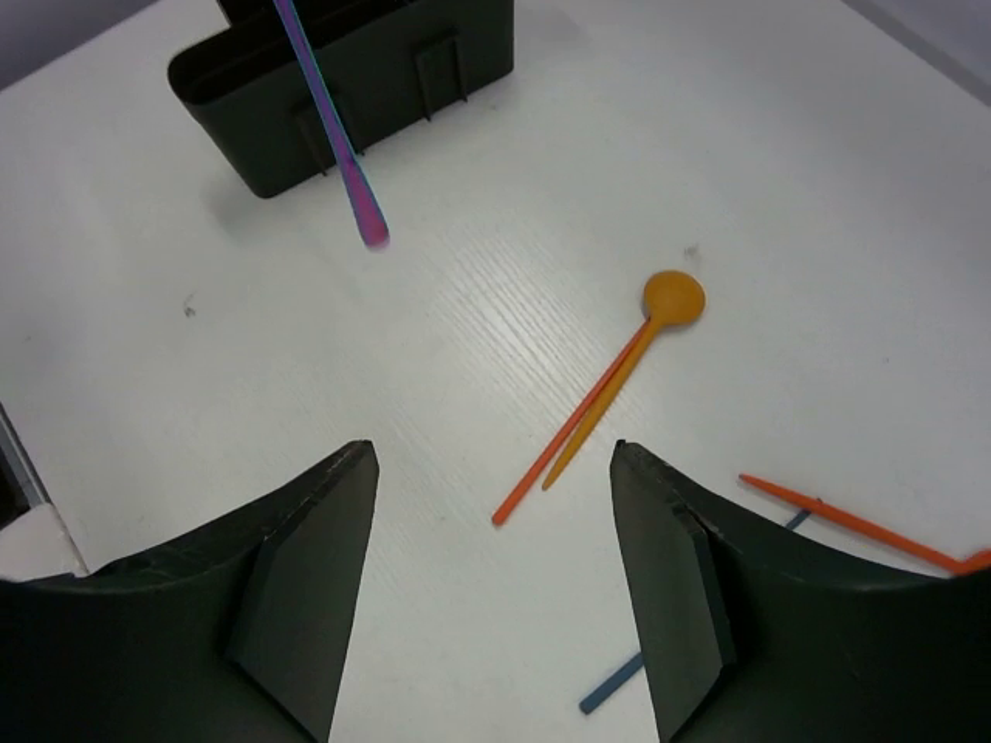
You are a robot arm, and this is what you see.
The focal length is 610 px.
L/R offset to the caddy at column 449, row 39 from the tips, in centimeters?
From here, 3.0cm left.
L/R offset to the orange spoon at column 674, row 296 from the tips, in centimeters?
From here, 12.1cm right.
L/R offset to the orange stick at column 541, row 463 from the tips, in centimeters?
From here, 3.1cm right.
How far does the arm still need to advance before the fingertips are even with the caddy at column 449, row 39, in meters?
Looks like 0.359m.
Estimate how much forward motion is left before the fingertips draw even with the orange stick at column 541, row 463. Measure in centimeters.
Around 12.1cm forward.
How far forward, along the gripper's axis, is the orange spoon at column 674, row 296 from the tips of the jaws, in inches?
8.7in from the fingertips.
